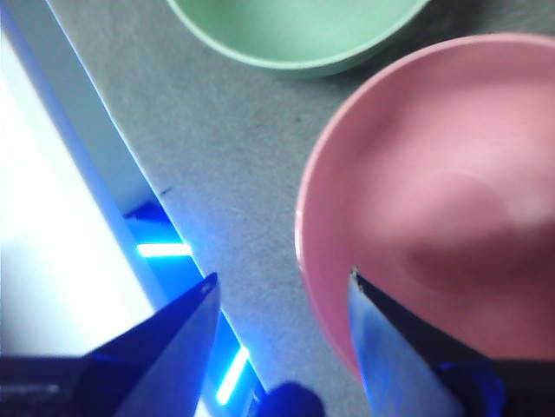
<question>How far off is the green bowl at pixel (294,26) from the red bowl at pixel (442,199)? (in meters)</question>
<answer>I get 0.138 metres.</answer>
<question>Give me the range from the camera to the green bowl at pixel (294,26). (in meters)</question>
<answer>0.244 metres or so.</answer>
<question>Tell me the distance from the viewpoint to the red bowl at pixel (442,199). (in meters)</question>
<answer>Its depth is about 0.222 metres.</answer>
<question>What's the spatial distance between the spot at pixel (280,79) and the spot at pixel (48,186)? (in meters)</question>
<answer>Around 0.185 metres.</answer>
